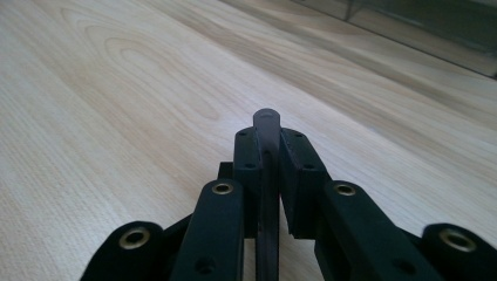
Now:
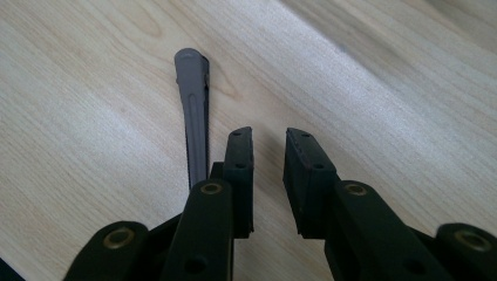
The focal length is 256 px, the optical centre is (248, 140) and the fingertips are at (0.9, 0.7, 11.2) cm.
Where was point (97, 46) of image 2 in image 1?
[163, 125]
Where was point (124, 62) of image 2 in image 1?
[184, 137]
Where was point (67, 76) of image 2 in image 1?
[131, 147]
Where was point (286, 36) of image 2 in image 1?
[323, 121]
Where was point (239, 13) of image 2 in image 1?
[284, 105]
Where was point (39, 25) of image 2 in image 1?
[119, 111]
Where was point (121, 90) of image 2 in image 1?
[177, 159]
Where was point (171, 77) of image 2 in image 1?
[224, 149]
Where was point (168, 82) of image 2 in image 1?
[221, 153]
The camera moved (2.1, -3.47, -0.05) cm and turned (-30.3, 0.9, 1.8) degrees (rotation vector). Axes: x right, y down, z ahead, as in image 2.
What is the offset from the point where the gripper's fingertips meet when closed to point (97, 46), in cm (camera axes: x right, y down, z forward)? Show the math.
In image 1: (163, 125)
Lens distortion: small
With the camera's turn undone = (163, 125) rotated by (30.3, -0.9, -1.8) degrees = (138, -27)
Shift in y = -27 - 46 = -73 px
Pixels from centre = -27 - 140 = -167 px
Depth = (focal length * move down - pixels from centre * move ahead) / shift = (256 * (-3.47) - (-167) * (-0.05)) / (-73) = (-888.32 - 8.35) / (-73) = -896.67 / (-73) = 12.3 cm
Right of the camera = (x - centre x) * depth / focal length = (97 - 248) * 12.3 / 256 = -7.3 cm
Down from the camera = (y - centre y) * depth / focal length = (46 - 140) * 12.3 / 256 = -4.5 cm
Offset = (right, down, depth) - fingertips = (-7.3, -4.5, 12.3) - (0.9, 0.7, 11.2) = (-8.2, -5.2, 1.1) cm
Between the fingers? no
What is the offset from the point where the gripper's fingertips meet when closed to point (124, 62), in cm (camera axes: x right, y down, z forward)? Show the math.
In image 1: (184, 137)
Lens distortion: small
With the camera's turn undone = (184, 137) rotated by (30.3, -0.9, -1.8) degrees = (166, -11)
Shift in y = -11 - 62 = -73 px
Pixels from centre = -11 - 140 = -151 px
Depth = (focal length * move down - pixels from centre * move ahead) / shift = (256 * (-3.47) - (-151) * (-0.05)) / (-73) = (-888.32 - 7.55) / (-73) = -895.87 / (-73) = 12.3 cm
Right of the camera = (x - centre x) * depth / focal length = (124 - 248) * 12.3 / 256 = -6.0 cm
Down from the camera = (y - centre y) * depth / focal length = (62 - 140) * 12.3 / 256 = -3.7 cm
Offset = (right, down, depth) - fingertips = (-6.0, -3.7, 12.3) - (0.9, 0.7, 11.2) = (-6.9, -4.4, 1.1) cm
Between the fingers? no
